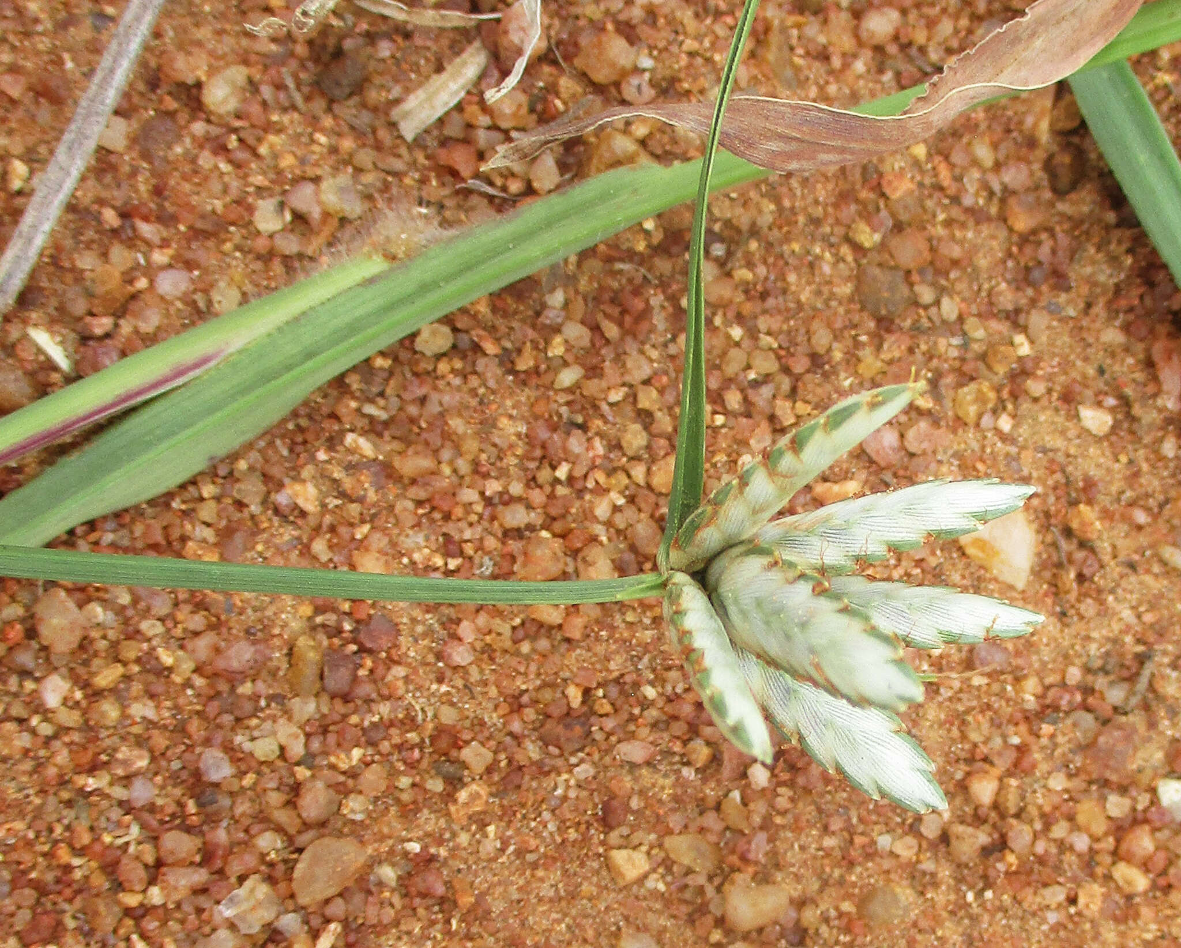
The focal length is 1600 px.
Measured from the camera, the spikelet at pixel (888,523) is 9.1 centimetres away.
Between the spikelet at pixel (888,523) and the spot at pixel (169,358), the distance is 4.7 centimetres.
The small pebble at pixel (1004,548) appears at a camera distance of 11.8 centimetres.
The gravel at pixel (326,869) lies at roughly 10.7 centimetres from the camera.
